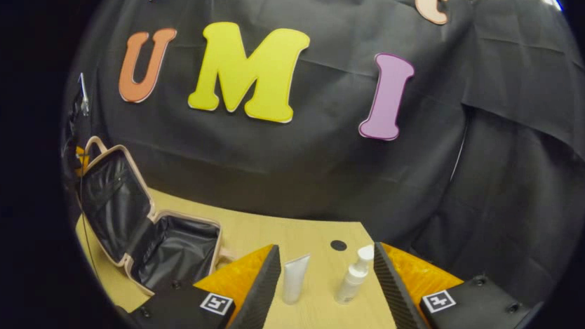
<question>Between pixel (x=320, y=304) and pixel (x=352, y=151), which is nearer the lens?</question>
<answer>pixel (x=320, y=304)</answer>
<question>Need to know if pixel (x=416, y=73) is further from the camera than pixel (x=395, y=157).</question>
<answer>No.</answer>
<question>Along the viewing direction, how far away is pixel (x=366, y=217) in inches? Just the number.</question>
<answer>35.0</answer>
<question>How much distance separates the camera from pixel (x=349, y=38) in inches? Just the number.</question>
<answer>24.7</answer>
<question>Pixel (x=360, y=85) is how far from pixel (x=349, y=38) in inches? Just the number.</question>
<answer>7.3</answer>
<question>How far off is pixel (x=360, y=85) from whoever took this picture in inches? Just the number.</question>
<answer>26.7</answer>
